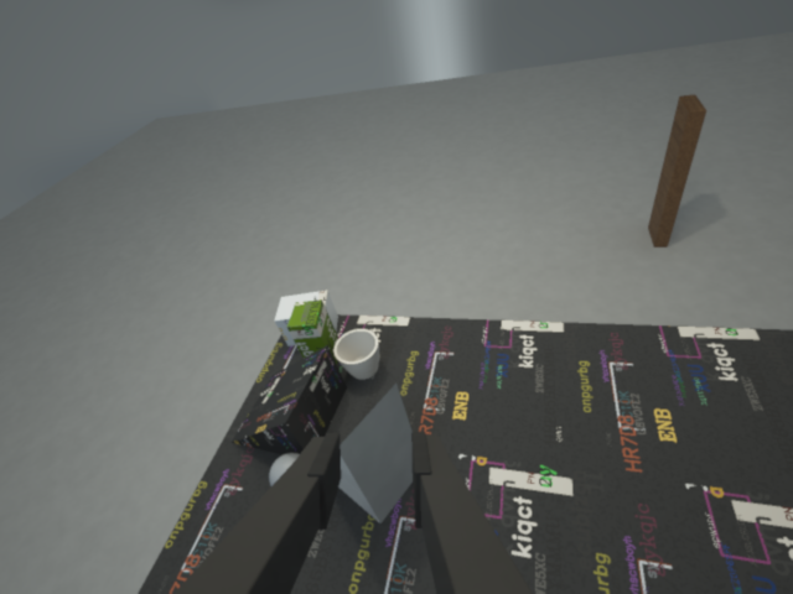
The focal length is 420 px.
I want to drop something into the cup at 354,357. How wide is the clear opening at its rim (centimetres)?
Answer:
Approximately 5.0 cm.
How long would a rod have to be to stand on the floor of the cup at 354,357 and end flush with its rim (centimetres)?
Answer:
Approximately 4.0 cm.
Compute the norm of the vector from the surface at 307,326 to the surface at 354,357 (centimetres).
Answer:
Approximately 8.7 cm.
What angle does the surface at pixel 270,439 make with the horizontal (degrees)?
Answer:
Approximately 90 degrees.
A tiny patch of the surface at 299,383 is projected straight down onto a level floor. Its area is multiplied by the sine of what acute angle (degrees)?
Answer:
Approximately 54 degrees.
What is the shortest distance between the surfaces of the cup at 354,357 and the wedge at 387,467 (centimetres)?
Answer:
Approximately 6.0 cm.
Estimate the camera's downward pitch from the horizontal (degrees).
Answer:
Approximately 41 degrees.
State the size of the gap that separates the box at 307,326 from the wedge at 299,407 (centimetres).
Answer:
Approximately 1.5 cm.
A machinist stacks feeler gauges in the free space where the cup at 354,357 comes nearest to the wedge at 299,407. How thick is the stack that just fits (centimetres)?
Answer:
Approximately 0.7 cm.
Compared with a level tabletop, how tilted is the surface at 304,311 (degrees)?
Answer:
Approximately 0 degrees.
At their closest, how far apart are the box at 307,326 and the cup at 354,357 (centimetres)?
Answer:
Approximately 1.1 cm.
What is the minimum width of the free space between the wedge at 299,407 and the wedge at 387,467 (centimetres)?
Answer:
Approximately 1.3 cm.
